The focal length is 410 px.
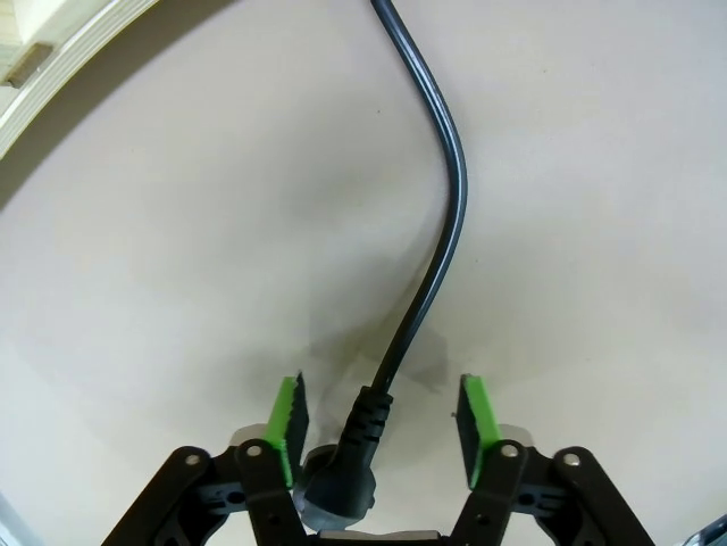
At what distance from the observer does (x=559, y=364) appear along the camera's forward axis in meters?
0.157

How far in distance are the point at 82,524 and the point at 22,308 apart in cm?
20.4

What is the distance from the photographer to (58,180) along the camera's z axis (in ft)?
0.503

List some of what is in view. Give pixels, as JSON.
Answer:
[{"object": "cable", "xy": [449, 216]}]

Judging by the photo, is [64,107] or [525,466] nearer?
[525,466]

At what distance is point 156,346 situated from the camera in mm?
174

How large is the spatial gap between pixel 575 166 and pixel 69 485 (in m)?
0.371

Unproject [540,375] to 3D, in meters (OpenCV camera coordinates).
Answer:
(0.074, 0.039, 0.160)

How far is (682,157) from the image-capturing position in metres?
0.125

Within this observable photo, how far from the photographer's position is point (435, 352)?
0.527ft

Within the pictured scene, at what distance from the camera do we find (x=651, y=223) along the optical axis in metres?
0.135

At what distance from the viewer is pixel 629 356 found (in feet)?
0.502

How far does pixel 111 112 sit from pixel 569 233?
193 mm

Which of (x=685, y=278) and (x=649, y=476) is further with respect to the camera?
(x=649, y=476)

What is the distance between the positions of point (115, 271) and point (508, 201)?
0.555ft

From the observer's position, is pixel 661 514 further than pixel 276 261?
Yes

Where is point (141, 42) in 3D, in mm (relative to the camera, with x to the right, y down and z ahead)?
(-92, -99, 132)

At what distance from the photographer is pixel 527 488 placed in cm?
8.9
